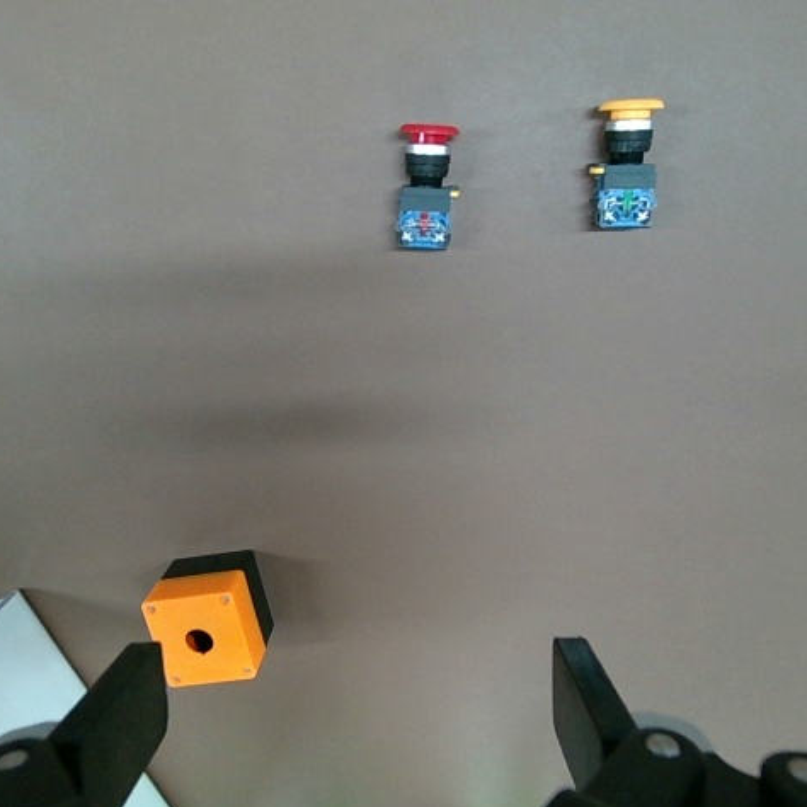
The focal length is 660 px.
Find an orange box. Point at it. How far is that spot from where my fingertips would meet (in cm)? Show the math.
Where the fingertips would meet: pixel (358, 651), depth ≈ 16.4 cm
Orange box: pixel (203, 623), depth ≈ 49.3 cm
Ahead = object depth − fingertip depth = 49.3 − 16.4 = 32.9 cm
Right of the fingertips ≈ -13.8 cm
Down from the fingertips ≈ 10.0 cm
Distance = √(ahead² + right² + down²) = √(32.9² + (-13.8)² + 10.0²) = 37.1 cm
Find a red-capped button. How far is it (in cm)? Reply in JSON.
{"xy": [428, 184], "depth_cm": 42.7}
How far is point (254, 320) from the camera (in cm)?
48.3
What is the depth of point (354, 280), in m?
0.470
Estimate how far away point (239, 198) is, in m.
0.456
